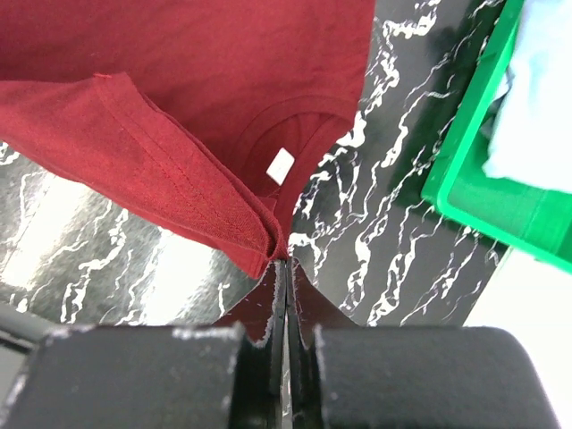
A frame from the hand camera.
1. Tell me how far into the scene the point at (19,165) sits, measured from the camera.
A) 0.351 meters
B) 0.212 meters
A
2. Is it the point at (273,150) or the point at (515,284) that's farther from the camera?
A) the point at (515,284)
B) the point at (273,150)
A
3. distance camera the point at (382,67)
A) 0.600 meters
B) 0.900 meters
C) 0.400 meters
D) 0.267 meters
C
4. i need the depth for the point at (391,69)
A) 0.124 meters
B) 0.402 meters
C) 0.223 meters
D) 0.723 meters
B
